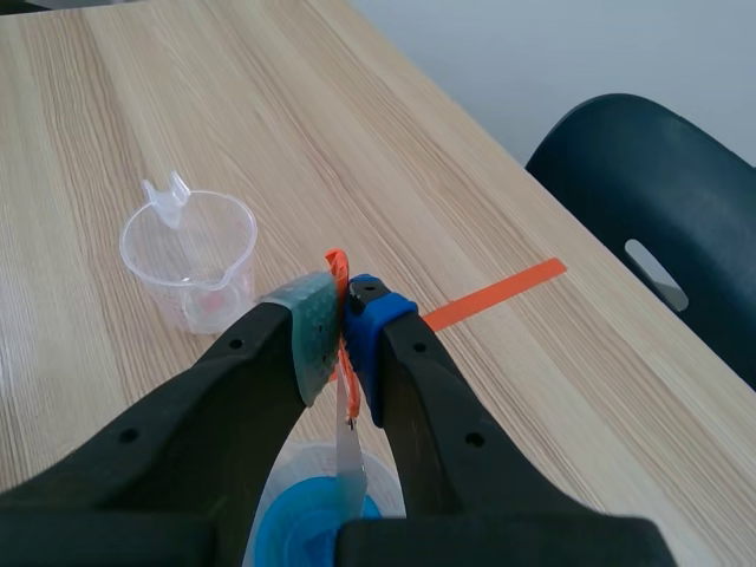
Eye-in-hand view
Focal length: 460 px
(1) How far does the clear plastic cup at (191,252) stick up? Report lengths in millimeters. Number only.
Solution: 88
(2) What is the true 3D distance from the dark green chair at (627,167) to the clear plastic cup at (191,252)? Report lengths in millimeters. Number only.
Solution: 506
